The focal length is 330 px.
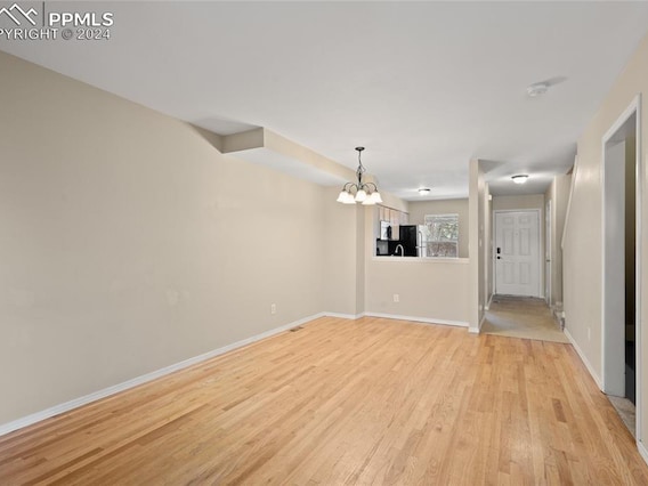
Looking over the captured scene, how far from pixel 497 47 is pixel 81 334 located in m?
3.52

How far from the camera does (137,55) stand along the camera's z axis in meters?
2.21

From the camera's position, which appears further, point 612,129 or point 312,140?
point 312,140

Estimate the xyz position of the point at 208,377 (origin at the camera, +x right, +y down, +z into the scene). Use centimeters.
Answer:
(-107, 124, 310)

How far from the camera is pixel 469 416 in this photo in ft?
7.56

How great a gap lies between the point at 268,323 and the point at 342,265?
1.66 metres

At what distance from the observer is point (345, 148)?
13.7ft

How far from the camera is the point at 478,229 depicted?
4.65 metres

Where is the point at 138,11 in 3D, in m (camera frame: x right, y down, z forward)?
(-0.98, -1.23, 1.79)

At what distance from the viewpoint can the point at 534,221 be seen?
24.1 feet

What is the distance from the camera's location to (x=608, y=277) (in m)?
2.60

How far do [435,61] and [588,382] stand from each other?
118 inches

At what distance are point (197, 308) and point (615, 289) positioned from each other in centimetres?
380

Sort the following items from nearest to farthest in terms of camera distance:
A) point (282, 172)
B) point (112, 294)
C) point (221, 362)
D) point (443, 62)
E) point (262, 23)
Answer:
point (262, 23)
point (443, 62)
point (112, 294)
point (221, 362)
point (282, 172)

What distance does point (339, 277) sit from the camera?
5580 millimetres

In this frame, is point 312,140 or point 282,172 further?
point 282,172

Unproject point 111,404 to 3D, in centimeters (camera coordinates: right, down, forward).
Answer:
(-162, 124, 259)

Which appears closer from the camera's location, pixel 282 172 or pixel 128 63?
pixel 128 63

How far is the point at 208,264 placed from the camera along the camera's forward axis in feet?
11.9

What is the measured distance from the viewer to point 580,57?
209 centimetres

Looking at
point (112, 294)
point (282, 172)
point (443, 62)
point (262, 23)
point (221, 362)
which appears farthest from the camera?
point (282, 172)

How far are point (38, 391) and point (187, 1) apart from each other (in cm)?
267

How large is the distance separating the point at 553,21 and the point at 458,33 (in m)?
0.49
